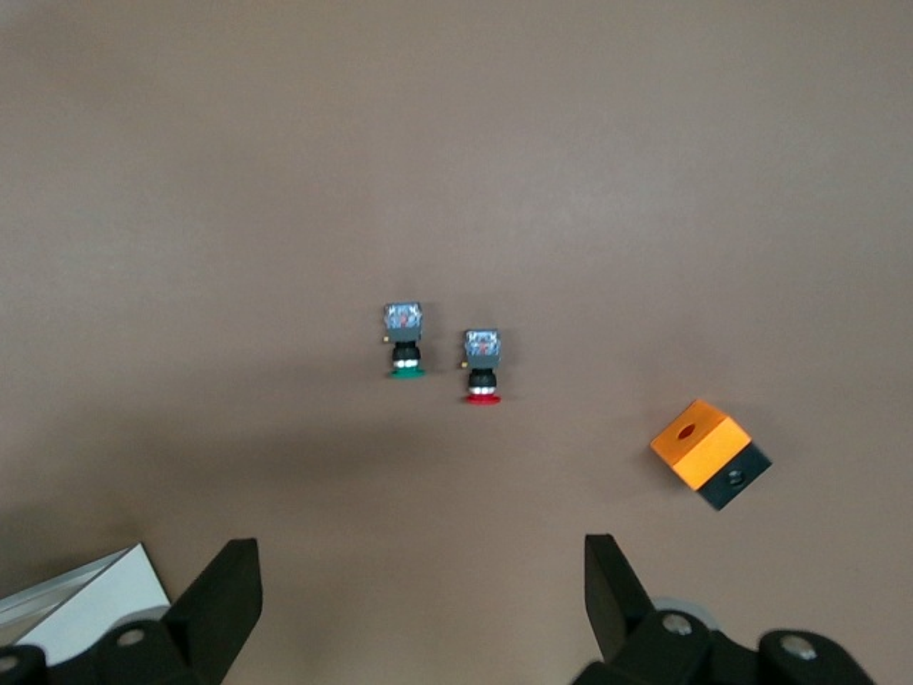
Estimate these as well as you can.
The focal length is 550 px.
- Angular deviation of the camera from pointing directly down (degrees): 9 degrees
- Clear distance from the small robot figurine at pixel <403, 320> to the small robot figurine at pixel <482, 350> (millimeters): 43 mm
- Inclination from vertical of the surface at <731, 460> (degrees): 84 degrees
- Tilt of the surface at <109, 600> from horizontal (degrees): 87 degrees
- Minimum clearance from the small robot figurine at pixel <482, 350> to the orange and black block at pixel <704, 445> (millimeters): 163 mm
